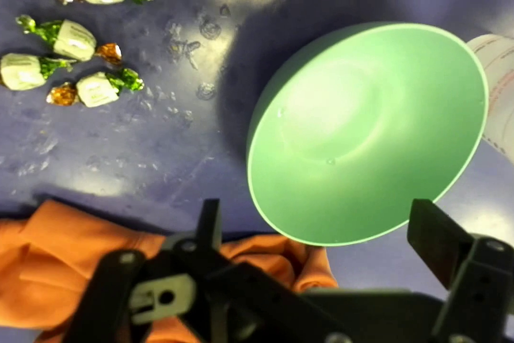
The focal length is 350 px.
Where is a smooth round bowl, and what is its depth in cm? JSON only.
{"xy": [367, 125], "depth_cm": 29.4}
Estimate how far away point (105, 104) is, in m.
0.246
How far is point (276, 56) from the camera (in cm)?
25.0
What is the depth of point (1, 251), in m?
0.275
